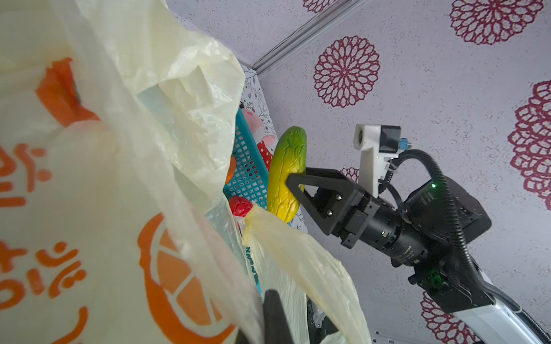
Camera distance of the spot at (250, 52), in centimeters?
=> about 80.8 centimeters
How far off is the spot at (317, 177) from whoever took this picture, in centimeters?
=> about 28.5 centimeters
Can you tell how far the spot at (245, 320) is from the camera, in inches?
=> about 2.9 inches
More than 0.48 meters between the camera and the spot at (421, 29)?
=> yep
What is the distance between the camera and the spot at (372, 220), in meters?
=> about 0.291 meters
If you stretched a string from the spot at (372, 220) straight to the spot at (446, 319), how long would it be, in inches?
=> about 24.4 inches
